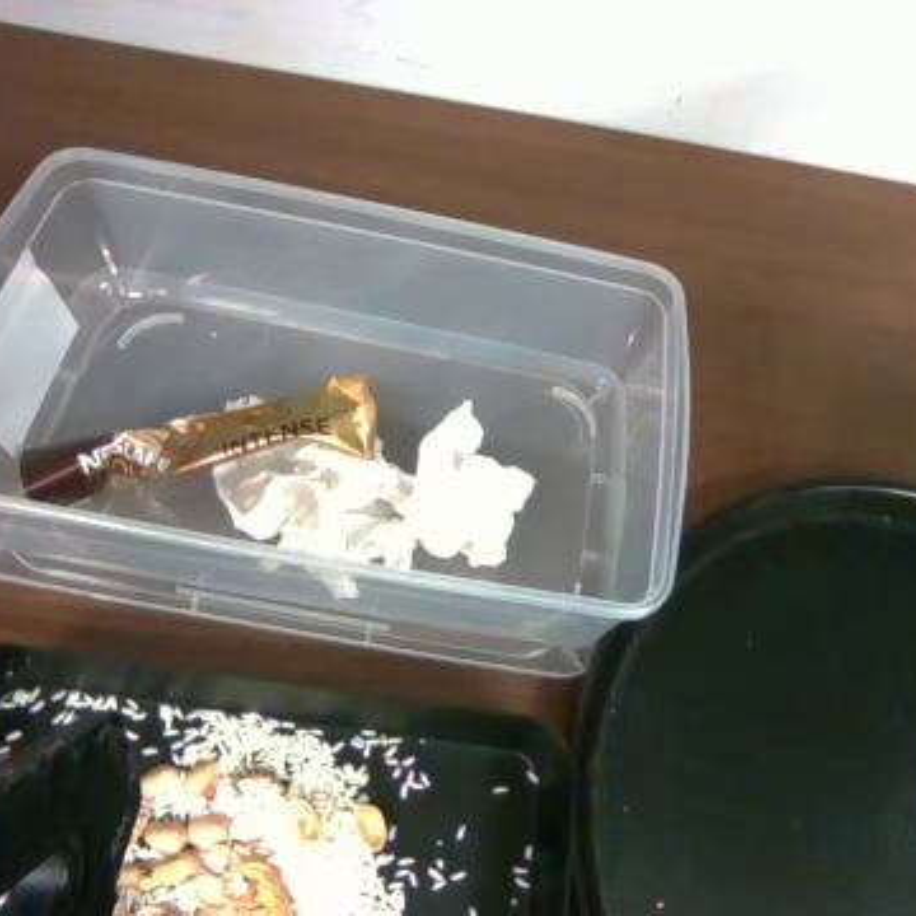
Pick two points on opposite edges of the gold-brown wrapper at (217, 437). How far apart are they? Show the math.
Real size ≈ 16.5 cm
Edges: (20, 468), (375, 413)
Apparent size = √((375 - 20)² + (468 - 413)²) = 359 px
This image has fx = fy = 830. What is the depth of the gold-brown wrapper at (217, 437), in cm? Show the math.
Depth = focal length × real size / apparent size = 830 × 16.5 / 359 = 38.1 cm
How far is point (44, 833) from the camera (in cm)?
7.8
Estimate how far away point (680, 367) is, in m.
0.393
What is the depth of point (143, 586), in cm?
39.5
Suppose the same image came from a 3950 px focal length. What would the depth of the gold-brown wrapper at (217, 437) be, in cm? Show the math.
Depth = focal length × real size / apparent size = 3950 × 16.5 / 359 = 181.5 cm
